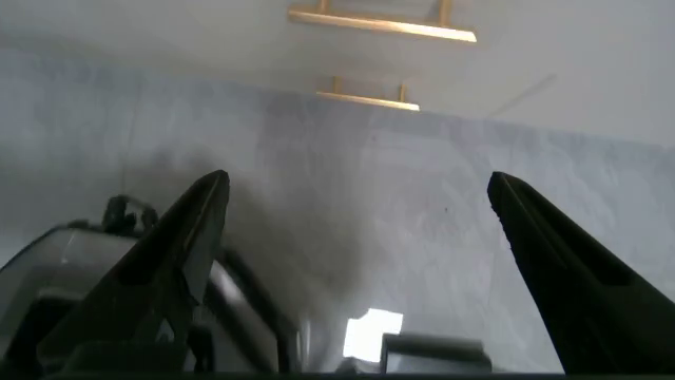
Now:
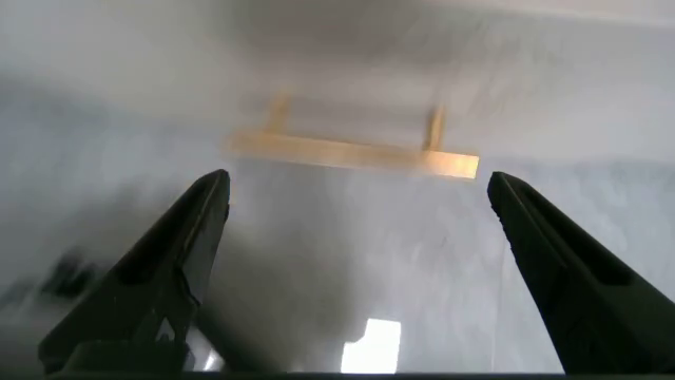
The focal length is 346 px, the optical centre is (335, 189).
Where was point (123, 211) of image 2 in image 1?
[157, 172]
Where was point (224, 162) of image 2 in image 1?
[248, 131]
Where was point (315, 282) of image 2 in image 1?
[327, 244]
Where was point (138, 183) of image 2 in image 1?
[171, 147]
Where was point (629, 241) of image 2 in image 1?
[618, 219]
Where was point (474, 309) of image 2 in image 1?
[470, 275]
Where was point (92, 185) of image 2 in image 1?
[130, 148]
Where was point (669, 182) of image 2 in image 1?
[659, 166]
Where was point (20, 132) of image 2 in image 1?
[69, 98]
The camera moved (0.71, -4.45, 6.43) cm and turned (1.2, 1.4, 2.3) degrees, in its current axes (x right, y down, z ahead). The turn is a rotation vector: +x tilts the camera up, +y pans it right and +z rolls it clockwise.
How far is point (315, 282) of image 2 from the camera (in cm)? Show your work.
In image 1: (327, 244)
Lens distortion: small
Without the rotation = (327, 244) rotated by (-1.2, -1.4, -2.3) degrees = (321, 252)
Shift in y = 252 - 282 = -30 px
Pixels from centre = 252 - 189 = 63 px
Depth = (focal length * move down - pixels from centre * move ahead) / shift = (346 * (-4.45) - 63 * 6.43) / (-30) = (-1539.7 - 405.09) / (-30) = -1944.79 / (-30) = 64.8 cm
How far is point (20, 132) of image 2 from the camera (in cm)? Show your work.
In image 1: (69, 98)
Lens distortion: small
Without the rotation = (69, 98) rotated by (-1.2, -1.4, -2.3) degrees = (53, 115)
Shift in x = 53 - 20 = 33 px
Pixels from centre = 53 - 335 = -282 px
Depth = (focal length * move right - pixels from centre * move ahead) / shift = (346 * 0.71 - (-282) * 6.43) / 33 = (245.66 - (-1813.26)) / 33 = 2058.92 / 33 = 62.4 cm
